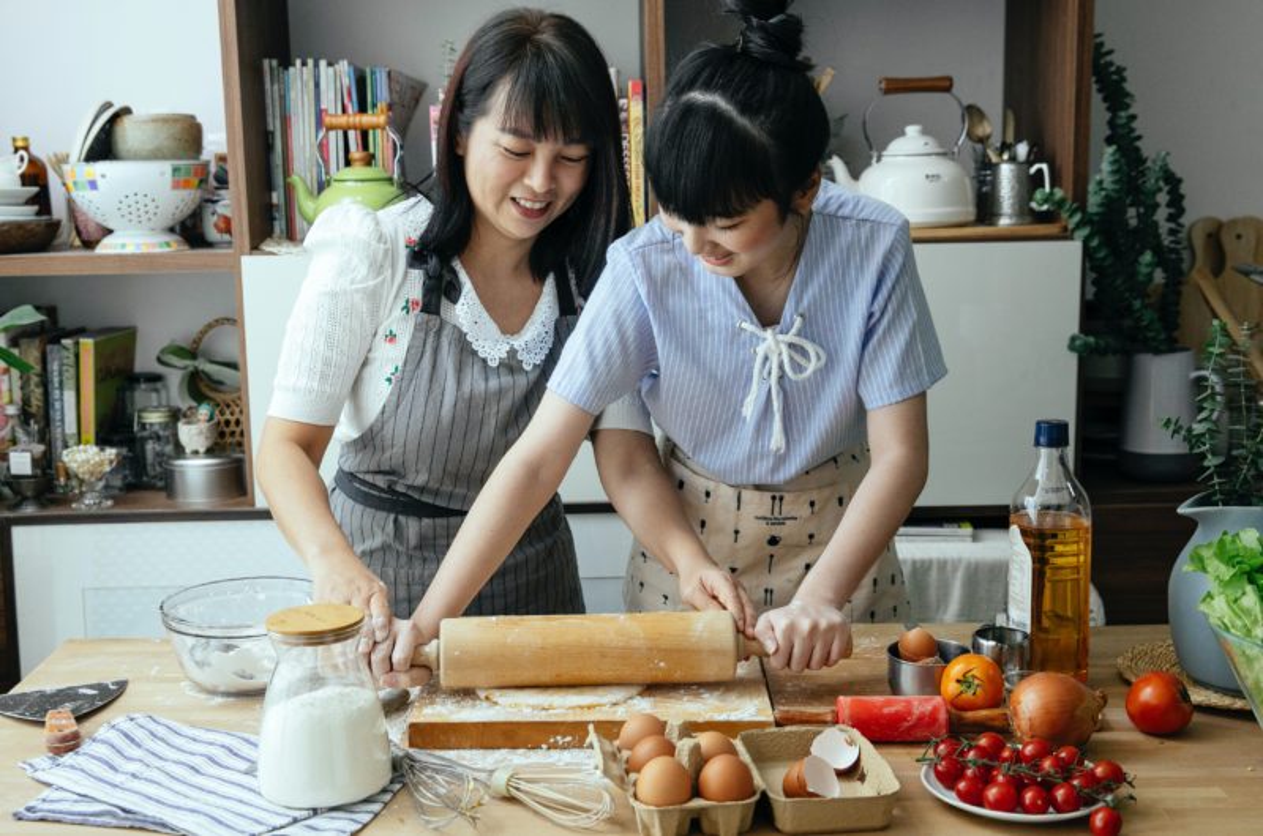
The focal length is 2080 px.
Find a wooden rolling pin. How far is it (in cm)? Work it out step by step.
Location: (586, 649)
Edges: (412, 658), (760, 645)
Size in the image = √((760 − 412)² + (658 − 645)²) = 348 px
Physical size ≈ 32.2 cm
Distance = focal length × physical size ÷ size in the image = 2080 × 32.2 ÷ 348 = 192.5 cm
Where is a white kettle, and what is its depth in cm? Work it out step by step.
Location: (916, 166)
Edges: (884, 79), (938, 226)
Size in the image = √((938 − 884)² + (226 − 79)²) = 157 px
Physical size ≈ 23.1 cm
Distance = focal length × physical size ÷ size in the image = 2080 × 23.1 ÷ 157 = 306.0 cm
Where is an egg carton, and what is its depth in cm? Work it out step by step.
Location: (821, 811)
Edges: (738, 750), (894, 809)
Size in the image = √((894 − 738)² + (809 − 750)²) = 167 px
Physical size ≈ 13.8 cm
Distance = focal length × physical size ÷ size in the image = 2080 × 13.8 ÷ 167 = 171.9 cm
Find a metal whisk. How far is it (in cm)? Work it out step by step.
Location: (517, 783)
Edges: (406, 780), (613, 800)
Size in the image = √((613 − 406)² + (800 − 780)²) = 208 px
Physical size ≈ 17.7 cm
Distance = focal length × physical size ÷ size in the image = 2080 × 17.7 ÷ 208 = 177.0 cm
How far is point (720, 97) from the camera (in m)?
1.92
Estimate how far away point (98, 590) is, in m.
3.21
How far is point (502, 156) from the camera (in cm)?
213.0
